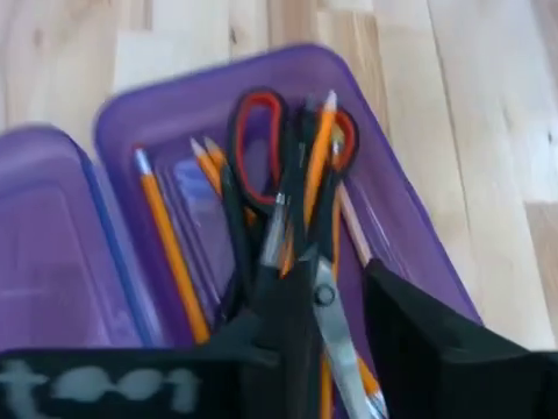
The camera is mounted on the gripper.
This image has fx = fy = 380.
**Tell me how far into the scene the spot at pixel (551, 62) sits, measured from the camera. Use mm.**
~277 millimetres

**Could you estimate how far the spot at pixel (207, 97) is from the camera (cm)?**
~21.1 centimetres

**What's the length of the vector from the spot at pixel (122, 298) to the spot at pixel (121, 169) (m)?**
~0.067 metres

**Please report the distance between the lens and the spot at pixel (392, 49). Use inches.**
~10.4 inches

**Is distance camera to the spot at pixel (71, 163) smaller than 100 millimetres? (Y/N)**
N

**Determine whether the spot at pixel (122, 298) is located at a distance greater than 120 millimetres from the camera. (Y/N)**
Y

